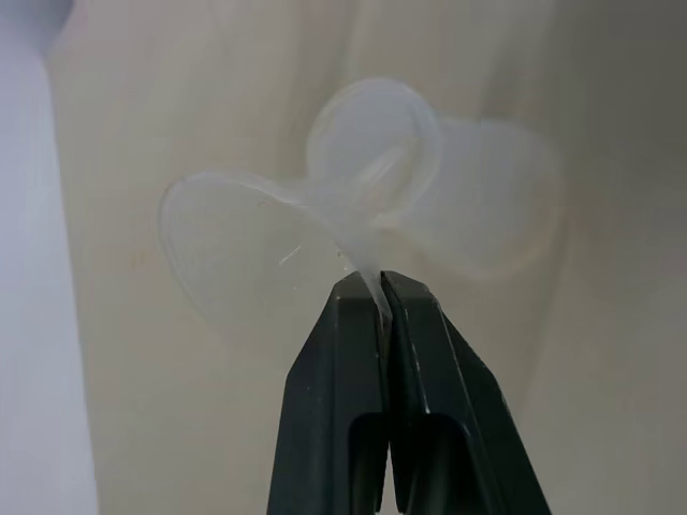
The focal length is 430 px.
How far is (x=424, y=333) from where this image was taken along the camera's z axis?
0.068m

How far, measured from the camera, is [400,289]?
0.263ft

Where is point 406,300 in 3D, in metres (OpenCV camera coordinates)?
(0.011, 0.007, 0.074)

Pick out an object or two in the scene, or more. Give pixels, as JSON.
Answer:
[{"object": "clear funnel", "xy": [240, 251]}]

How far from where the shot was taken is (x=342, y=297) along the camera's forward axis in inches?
3.00

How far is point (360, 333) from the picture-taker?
6.7 cm

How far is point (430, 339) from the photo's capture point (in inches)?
2.63

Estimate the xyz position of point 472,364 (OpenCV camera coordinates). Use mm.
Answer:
(20, 16, 66)

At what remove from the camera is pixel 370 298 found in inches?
2.98

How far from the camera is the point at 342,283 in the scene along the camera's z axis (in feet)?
0.277

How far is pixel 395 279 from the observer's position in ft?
0.288
